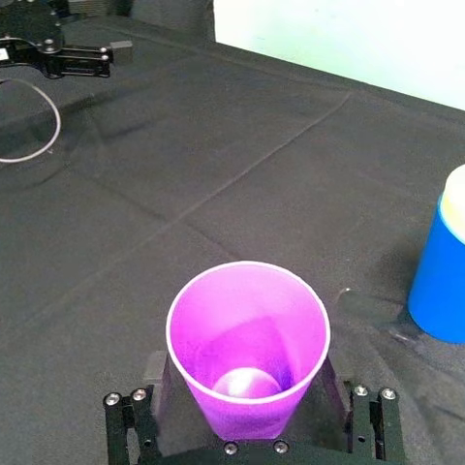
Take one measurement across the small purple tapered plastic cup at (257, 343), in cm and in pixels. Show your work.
Actual size ≈ 6.3 cm
Edge pixels: (188, 384), (322, 306)
Size in pixels = √((322 - 188)² + (384 - 306)²) = 155 px
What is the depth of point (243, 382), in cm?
21.4
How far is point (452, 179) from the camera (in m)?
0.187
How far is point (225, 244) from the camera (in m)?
0.295
